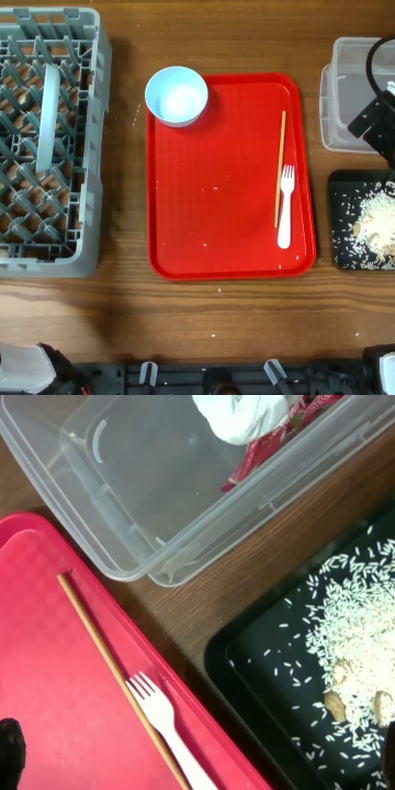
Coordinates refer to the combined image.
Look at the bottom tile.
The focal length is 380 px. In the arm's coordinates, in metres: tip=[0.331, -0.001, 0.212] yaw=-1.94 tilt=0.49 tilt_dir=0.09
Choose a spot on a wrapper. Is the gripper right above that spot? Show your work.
Wrapper: at (264, 419)
Going straight down, the gripper lands at: (265, 645)
Offset right in the picture ≈ 0.002 m
Offset up in the picture ≈ 0.173 m
Picture right, in the arm's axes = (cos(yaw), sin(yaw)) = (cos(-1.94), sin(-1.94)) = (-0.361, -0.933)
Picture up, in the arm's axes = (-sin(yaw), cos(yaw)) = (0.933, -0.361)
Move = offset right × picture right + offset up × picture up = 0.002 × (-0.361, -0.933) + 0.173 × (0.933, -0.361) = (0.161, -0.064) m
New position = tip + move = (0.331, -0.001) + (0.161, -0.064) = (0.492, -0.065) m
Length of the move = √(0.161² + (-0.064)²) = 0.173 m
Lined up (within 0.02 m)? 0.173 ≥ 0.02, so no
